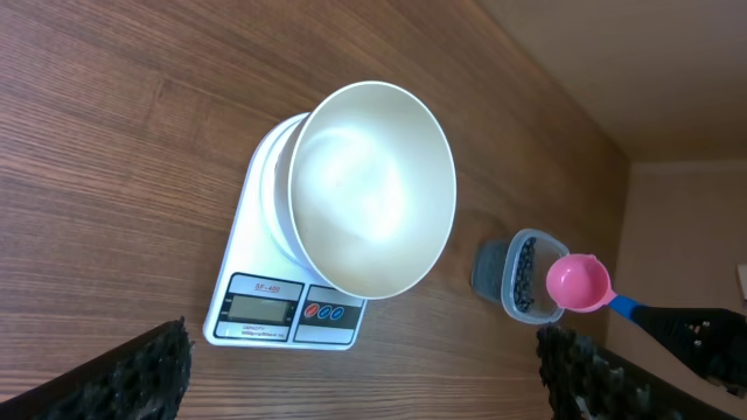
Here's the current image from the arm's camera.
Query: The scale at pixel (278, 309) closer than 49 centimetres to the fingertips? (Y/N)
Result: Y.
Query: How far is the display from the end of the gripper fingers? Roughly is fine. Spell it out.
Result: Twenty-five centimetres.
